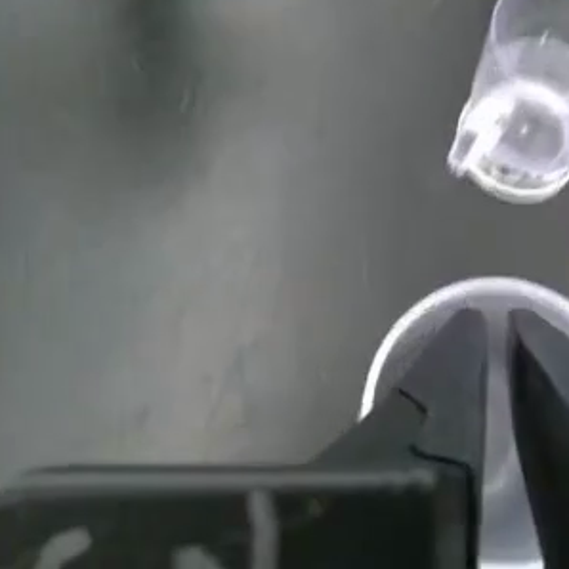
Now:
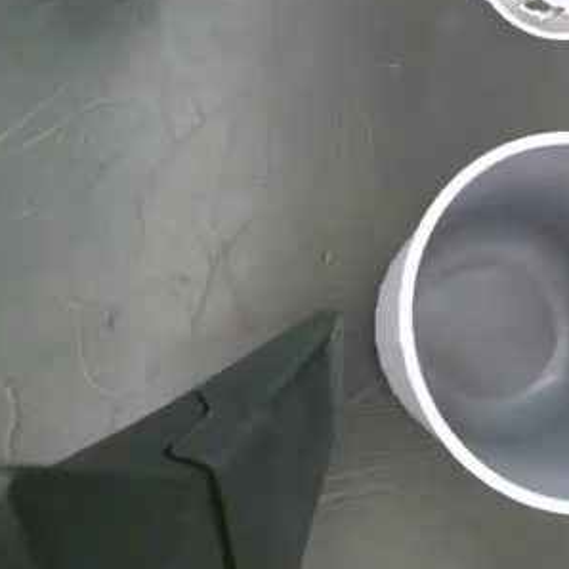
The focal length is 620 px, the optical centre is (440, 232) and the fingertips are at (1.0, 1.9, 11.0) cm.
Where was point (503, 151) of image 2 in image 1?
[444, 292]
